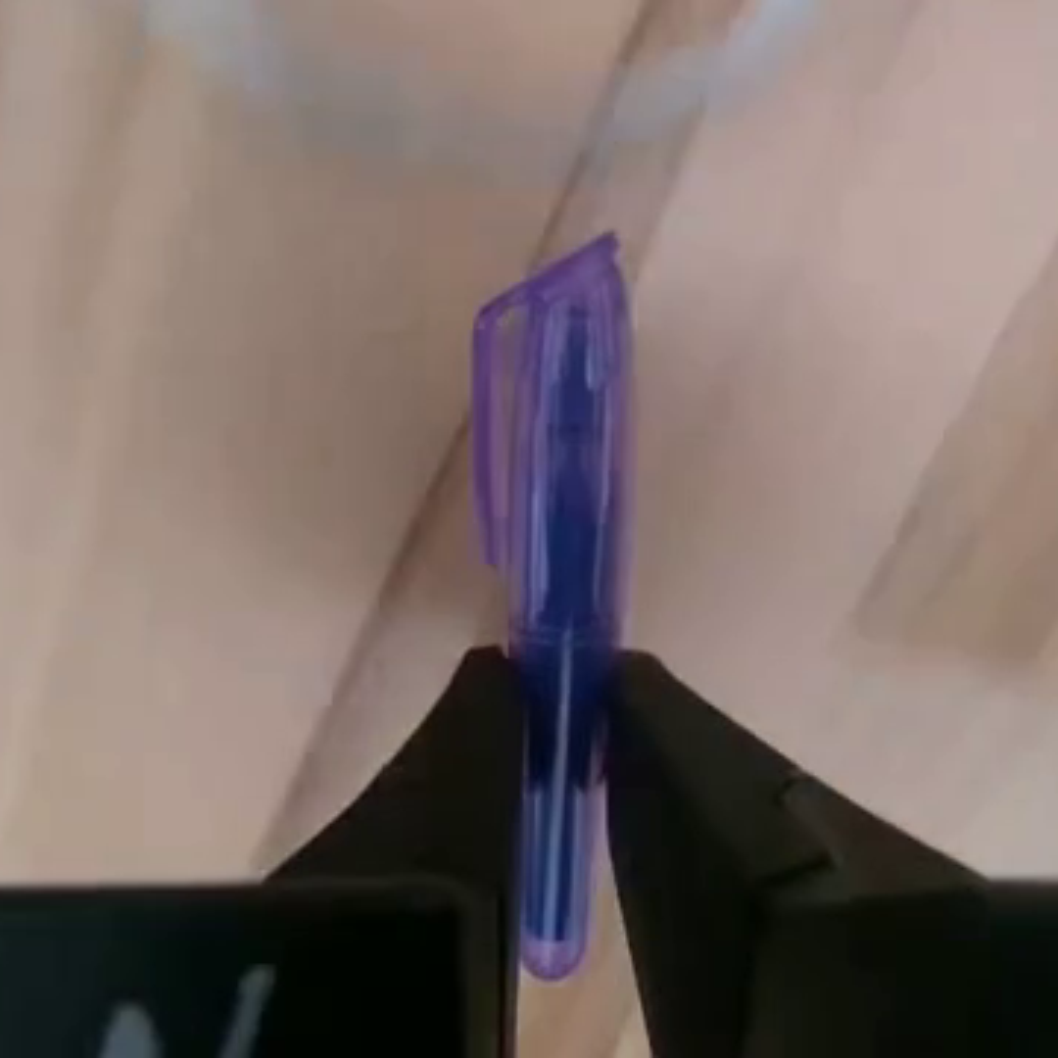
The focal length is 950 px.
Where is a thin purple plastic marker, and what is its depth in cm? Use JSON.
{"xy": [553, 324], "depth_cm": 10.2}
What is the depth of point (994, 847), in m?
0.14
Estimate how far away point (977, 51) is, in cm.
10.0
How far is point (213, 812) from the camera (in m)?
0.13
